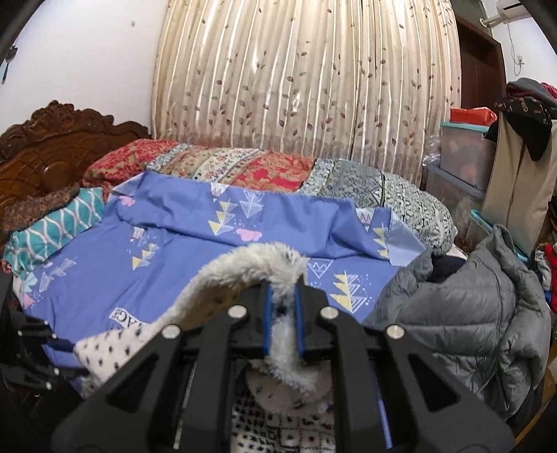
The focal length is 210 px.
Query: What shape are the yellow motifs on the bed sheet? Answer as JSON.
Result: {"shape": "triangle"}
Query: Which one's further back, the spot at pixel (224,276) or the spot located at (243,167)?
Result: the spot located at (243,167)
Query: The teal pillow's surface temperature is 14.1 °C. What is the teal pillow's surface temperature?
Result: 14.1 °C
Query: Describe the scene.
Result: A bedroom is seen from a gripper, whose dark parts fill the bottom of the view. A bed with a carved wooden headboard is covered in a blue patterned sheet, with long patterned curtains behind it. Fleecy fabric and a grey puffer jacket lie in front, and storage bins and clothes are piled on the right.
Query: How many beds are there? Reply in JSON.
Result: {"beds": 1}
